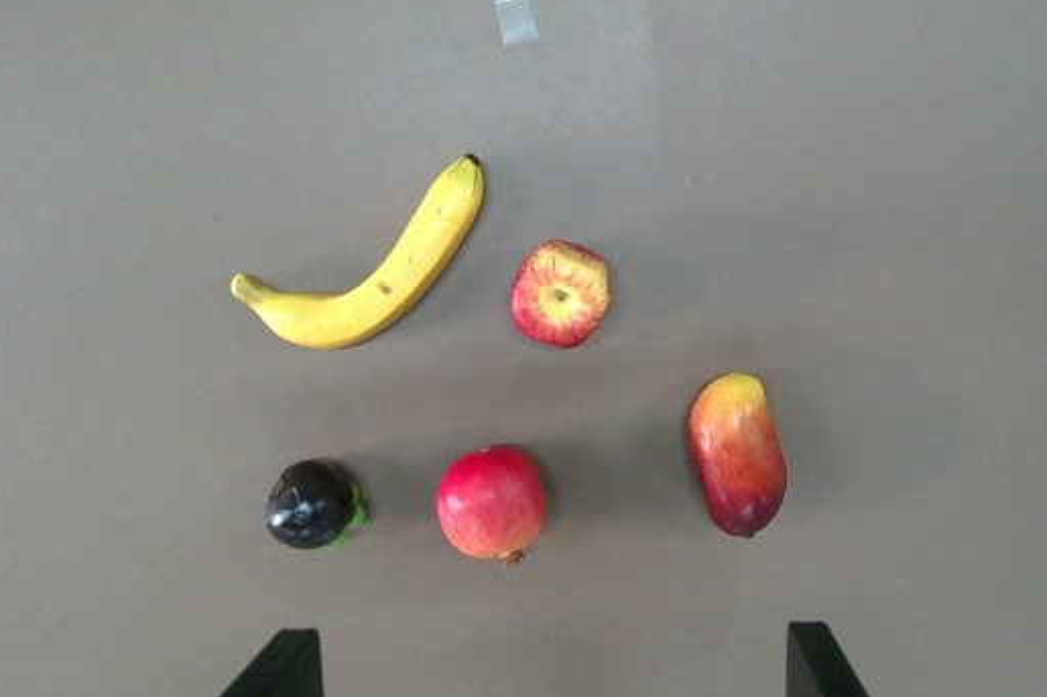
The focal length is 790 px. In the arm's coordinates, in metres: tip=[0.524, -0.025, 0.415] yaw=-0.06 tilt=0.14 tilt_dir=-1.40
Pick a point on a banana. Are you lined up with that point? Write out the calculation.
Banana: pixel (312, 320)
Where the gripper would land: (576, 317)
Gap right in the image: about -0.182 m
Gap up in the image: about -0.003 m
Image right, in the arm's axes = (cos(yaw), sin(yaw)) = (cos(-0.06), sin(-0.06)) = (0.998, -0.060)
Image up, in the arm's axes = (-sin(yaw), cos(yaw)) = (0.060, 0.998)
Move = gap right * image right + gap up * image up = -0.182 * (0.998, -0.060) + (-0.003) * (0.060, 0.998) = (-0.182, 0.008) m
Target = tip + move = (0.524, -0.025) + (-0.182, 0.008) = (0.342, -0.017) m
Distance to move = sqrt((-0.182)^2 + 0.008^2) = 0.182 m
Lined up (within 0.02 m)? 0.182 >= 0.02, so no
